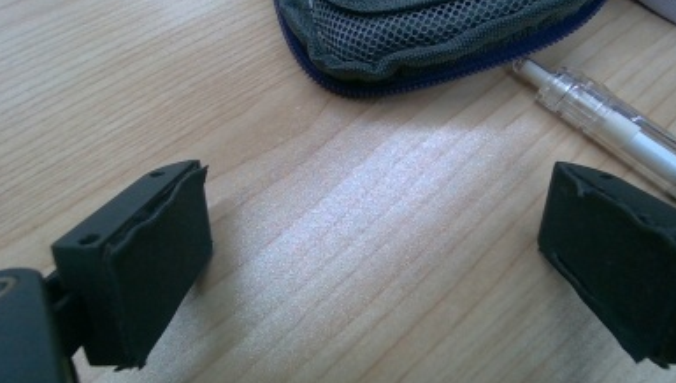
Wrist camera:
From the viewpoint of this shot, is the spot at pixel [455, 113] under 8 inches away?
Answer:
Yep.
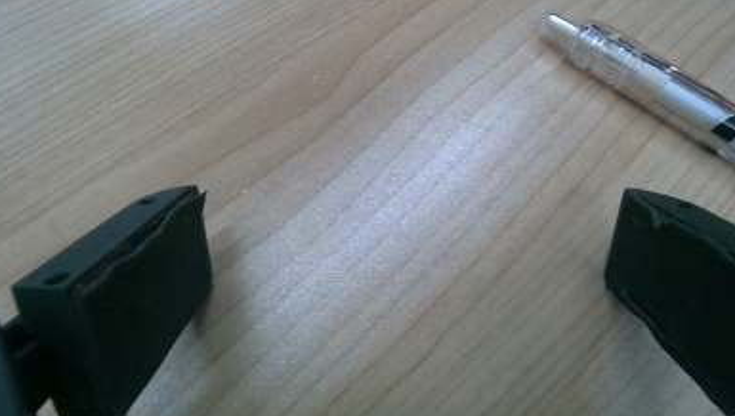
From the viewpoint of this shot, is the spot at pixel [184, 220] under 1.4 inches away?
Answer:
Nope.
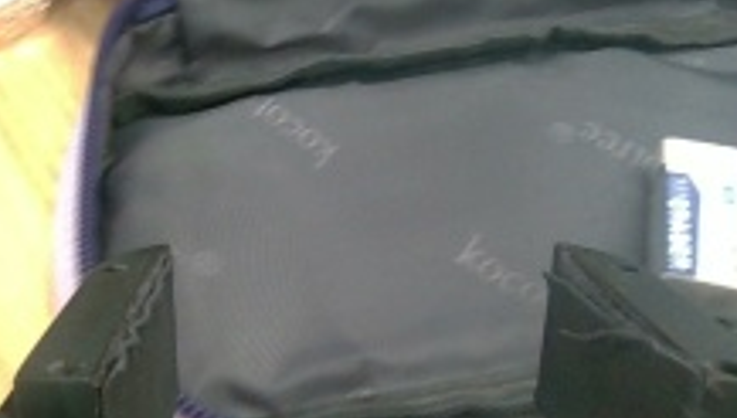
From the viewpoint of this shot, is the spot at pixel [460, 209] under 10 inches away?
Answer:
Yep.
